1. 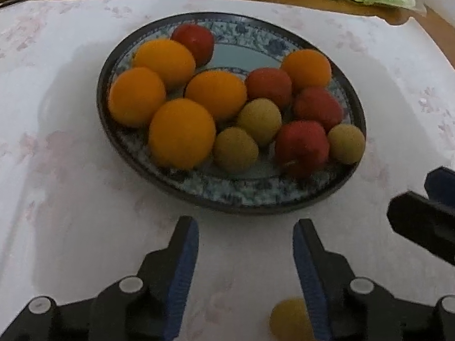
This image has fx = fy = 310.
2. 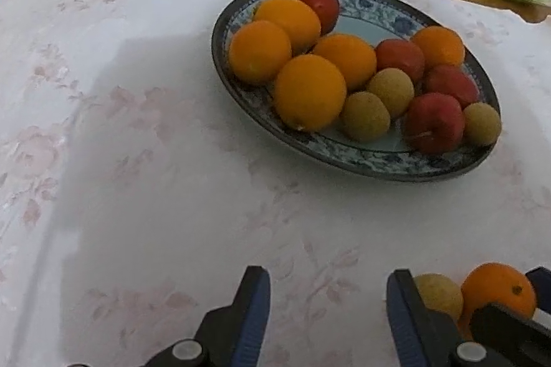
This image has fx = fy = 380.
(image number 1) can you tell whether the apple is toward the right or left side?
Right.
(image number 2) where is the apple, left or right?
Right.
